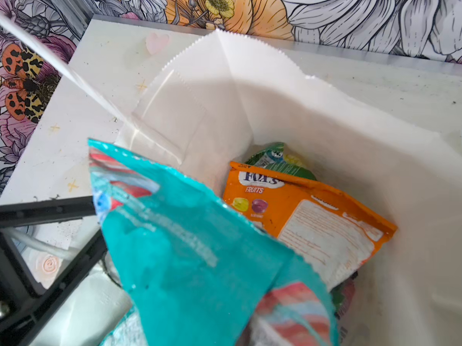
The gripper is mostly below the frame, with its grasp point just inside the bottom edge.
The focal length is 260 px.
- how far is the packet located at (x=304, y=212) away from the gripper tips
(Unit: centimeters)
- 12.0 cm
